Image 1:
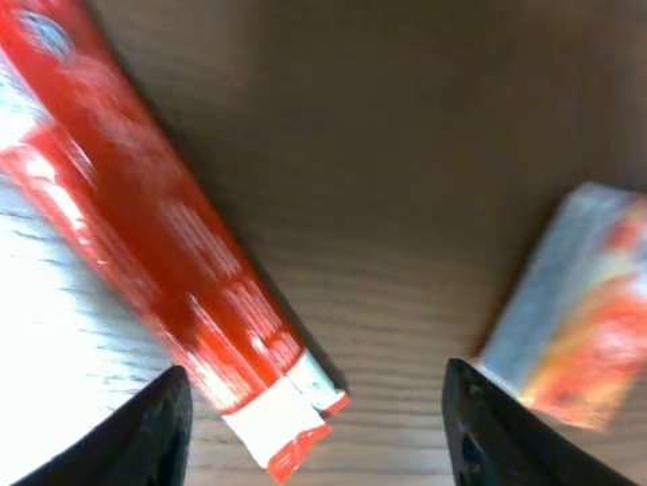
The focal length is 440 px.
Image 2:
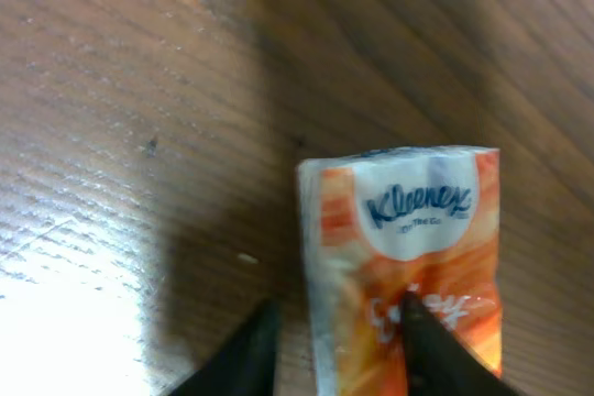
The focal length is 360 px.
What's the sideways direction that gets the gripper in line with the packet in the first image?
right

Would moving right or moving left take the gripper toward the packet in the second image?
right

